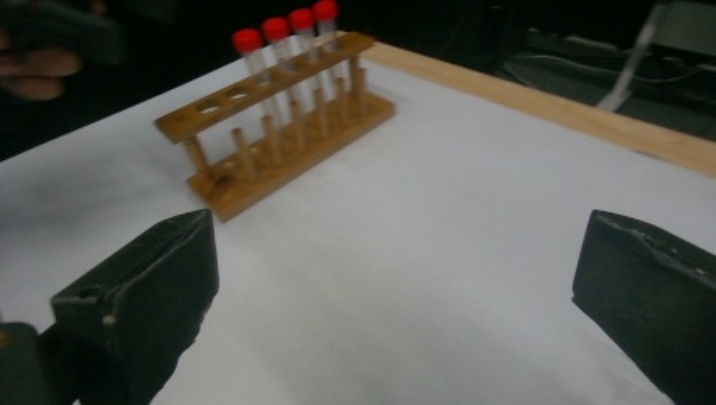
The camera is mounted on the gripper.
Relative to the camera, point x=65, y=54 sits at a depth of 237 millimeters.
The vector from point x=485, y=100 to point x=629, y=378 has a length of 332 millimeters.
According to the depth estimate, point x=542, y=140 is 393 millimeters from the camera.
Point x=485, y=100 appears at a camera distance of 458 millimeters.
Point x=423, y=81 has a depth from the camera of 499 millimeters.
